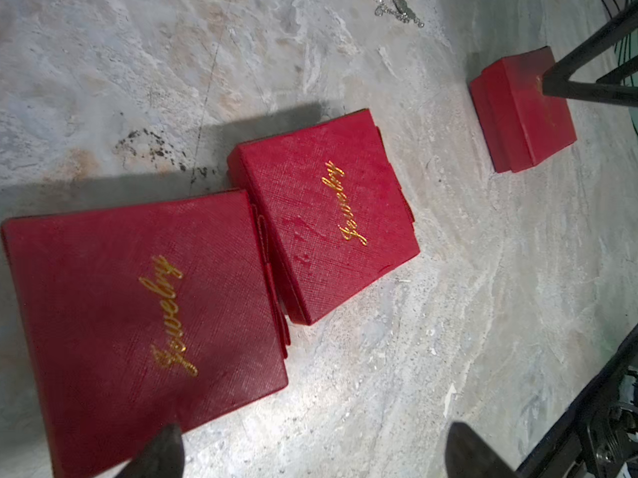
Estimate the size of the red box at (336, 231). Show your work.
Actual span ≈ 8.2 cm
Opposite edges: (295, 132), (361, 290)
Span in pixels = √((361 − 295)² + (290 − 132)²) = 171 px
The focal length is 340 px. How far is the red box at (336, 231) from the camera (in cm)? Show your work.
Depth = focal length × actual span ÷ span in pixels = 340 × 8.2 ÷ 171 = 16.3 cm
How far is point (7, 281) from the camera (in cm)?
13.4
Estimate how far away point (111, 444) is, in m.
0.116
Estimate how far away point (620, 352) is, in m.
0.384
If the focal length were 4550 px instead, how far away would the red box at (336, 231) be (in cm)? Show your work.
Depth = focal length × actual span ÷ span in pixels = 4550 × 8.2 ÷ 171 = 218.2 cm
